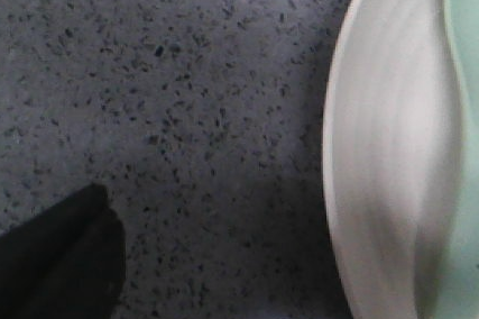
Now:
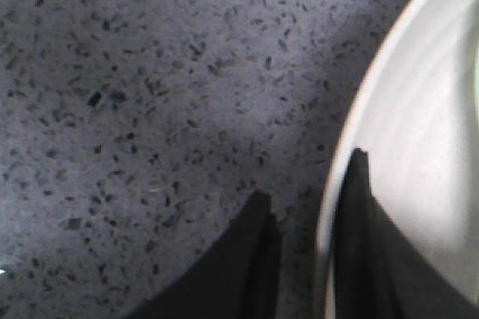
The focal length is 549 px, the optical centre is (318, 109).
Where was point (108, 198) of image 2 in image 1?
[173, 121]
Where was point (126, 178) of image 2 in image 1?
[185, 106]
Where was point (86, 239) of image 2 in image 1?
[161, 151]
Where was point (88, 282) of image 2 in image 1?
[165, 181]
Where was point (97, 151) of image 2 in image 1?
[163, 88]
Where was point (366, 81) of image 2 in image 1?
[350, 14]
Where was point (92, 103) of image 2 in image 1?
[156, 55]
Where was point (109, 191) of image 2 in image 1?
[174, 116]
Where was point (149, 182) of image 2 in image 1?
[202, 109]
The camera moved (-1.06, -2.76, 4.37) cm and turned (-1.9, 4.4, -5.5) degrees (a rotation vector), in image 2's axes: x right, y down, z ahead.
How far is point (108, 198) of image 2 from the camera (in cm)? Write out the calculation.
Match in image 1: (173, 121)
Lens distortion: small
Without the rotation = (173, 121) rotated by (1.9, -4.4, 5.5) degrees = (127, 87)
Parallax in y = 87 - 198 = -111 px
Pixels from centre = 87 - 109 = -22 px
Depth = (focal length · move down - pixels from centre · move ahead) / parallax = (549 · (-2.76) - (-22) · 4.37) / (-111) = (-1515.24 - (-96.14)) / (-111) = -1419.1 / (-111) = 12.8 cm
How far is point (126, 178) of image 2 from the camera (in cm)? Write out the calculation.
Match in image 1: (185, 106)
Lens distortion: small
Without the rotation = (185, 106) rotated by (1.9, -4.4, 5.5) degrees = (141, 72)
Parallax in y = 72 - 178 = -106 px
Pixels from centre = 72 - 109 = -37 px
Depth = (focal length · move down - pixels from centre · move ahead) / parallax = (549 · (-2.76) - (-37) · 4.37) / (-106) = (-1515.24 - (-161.69)) / (-106) = -1353.55 / (-106) = 12.8 cm
